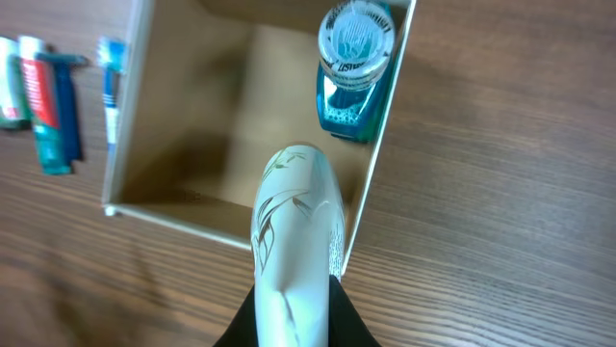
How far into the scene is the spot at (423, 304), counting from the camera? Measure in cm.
30.6 cm
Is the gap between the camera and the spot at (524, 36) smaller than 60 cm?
yes
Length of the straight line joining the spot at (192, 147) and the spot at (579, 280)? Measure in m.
0.393 m
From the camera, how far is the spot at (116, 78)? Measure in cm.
32.9 cm
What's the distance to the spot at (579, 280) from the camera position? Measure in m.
0.285 m
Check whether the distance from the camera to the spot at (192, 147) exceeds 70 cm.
no
